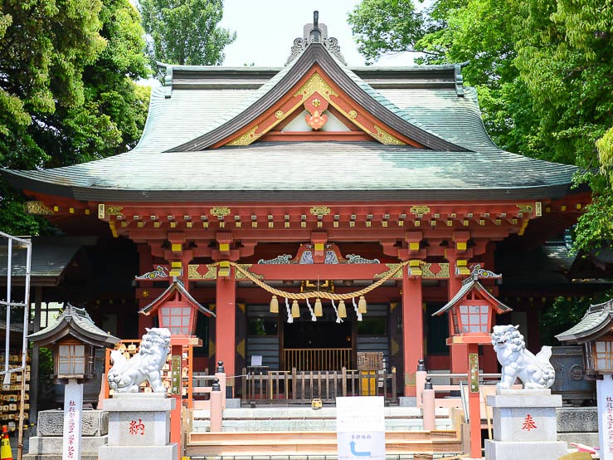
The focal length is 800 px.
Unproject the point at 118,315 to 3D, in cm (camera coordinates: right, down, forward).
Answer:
(-432, 195, 1846)

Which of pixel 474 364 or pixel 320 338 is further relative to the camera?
pixel 320 338

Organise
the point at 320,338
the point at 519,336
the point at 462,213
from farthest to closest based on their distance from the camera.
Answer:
the point at 320,338 > the point at 462,213 > the point at 519,336

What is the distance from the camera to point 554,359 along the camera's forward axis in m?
13.0

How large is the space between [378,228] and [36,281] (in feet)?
21.4

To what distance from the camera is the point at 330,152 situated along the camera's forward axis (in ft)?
55.5

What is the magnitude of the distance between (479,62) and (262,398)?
1453 cm

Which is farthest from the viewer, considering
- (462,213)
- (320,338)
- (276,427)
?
(320,338)

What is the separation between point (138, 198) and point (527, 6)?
27.2 ft

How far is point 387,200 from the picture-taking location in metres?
14.6

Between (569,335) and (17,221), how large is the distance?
13954 millimetres

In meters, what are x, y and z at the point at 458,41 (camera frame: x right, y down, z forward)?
(4.71, -5.82, 24.97)

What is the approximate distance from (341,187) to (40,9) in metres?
6.50

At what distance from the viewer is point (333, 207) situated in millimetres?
14954

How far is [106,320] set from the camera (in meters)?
18.6

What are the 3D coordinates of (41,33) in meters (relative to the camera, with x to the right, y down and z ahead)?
(-5.08, -3.76, 15.40)

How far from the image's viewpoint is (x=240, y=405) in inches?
574

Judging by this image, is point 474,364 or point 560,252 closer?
point 474,364

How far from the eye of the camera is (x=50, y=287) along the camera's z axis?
1674cm

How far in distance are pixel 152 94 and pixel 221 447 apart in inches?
451

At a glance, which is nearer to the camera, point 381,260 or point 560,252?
point 381,260

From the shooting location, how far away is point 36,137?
72.5 ft

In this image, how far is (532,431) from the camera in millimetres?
10539
